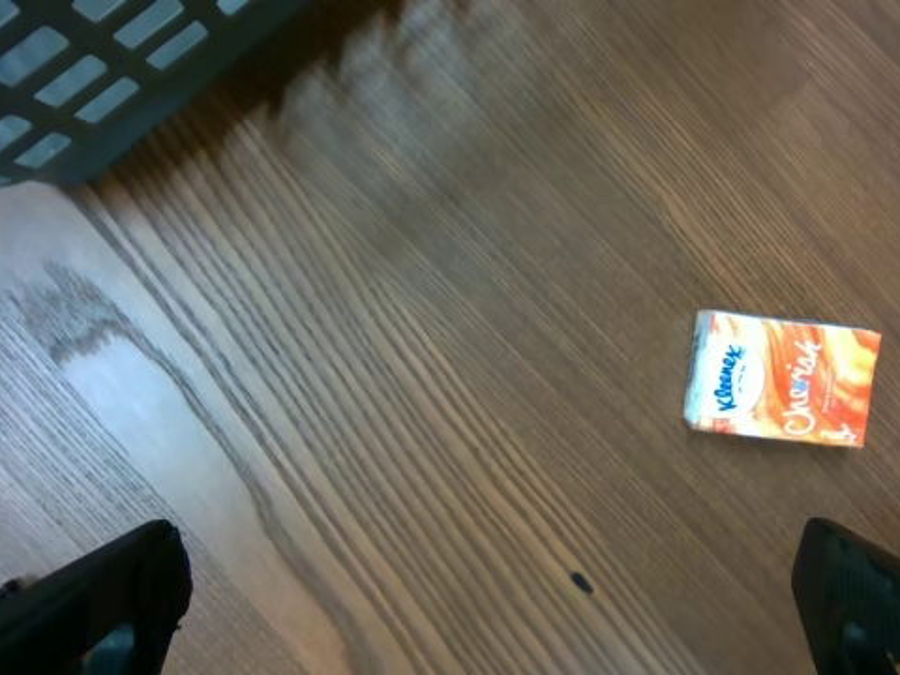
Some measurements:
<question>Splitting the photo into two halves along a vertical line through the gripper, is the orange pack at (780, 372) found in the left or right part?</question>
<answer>Right</answer>
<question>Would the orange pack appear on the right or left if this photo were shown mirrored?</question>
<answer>Left</answer>
